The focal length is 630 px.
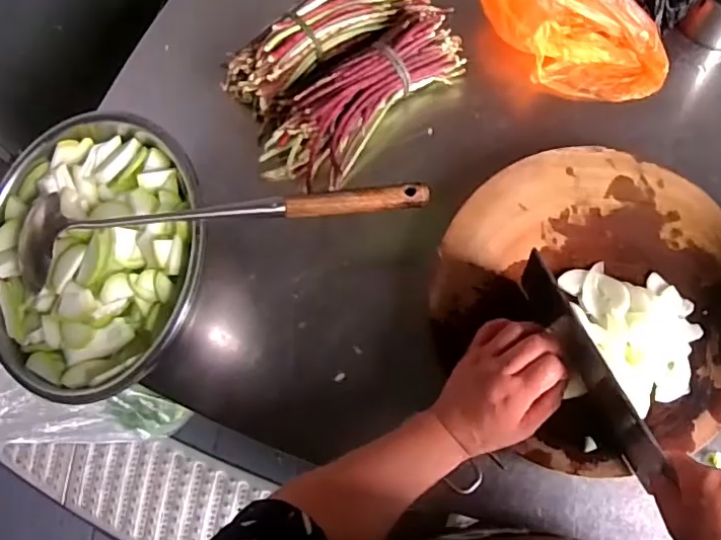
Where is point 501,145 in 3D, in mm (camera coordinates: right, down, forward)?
(151, -135, 654)

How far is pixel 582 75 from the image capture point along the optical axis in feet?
2.20

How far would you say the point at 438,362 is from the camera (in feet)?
1.85

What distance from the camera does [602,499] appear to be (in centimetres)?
54.6

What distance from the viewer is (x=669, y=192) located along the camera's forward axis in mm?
578

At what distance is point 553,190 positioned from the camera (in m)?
0.60

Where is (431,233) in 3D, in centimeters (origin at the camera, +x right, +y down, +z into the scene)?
(7.2, -3.7, 62.9)

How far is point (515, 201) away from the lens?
59.6cm

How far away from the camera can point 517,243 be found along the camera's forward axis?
58.3cm

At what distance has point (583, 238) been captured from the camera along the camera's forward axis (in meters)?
0.58

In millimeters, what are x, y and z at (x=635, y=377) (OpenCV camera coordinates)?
(241, 100, 515)

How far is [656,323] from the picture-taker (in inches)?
20.84
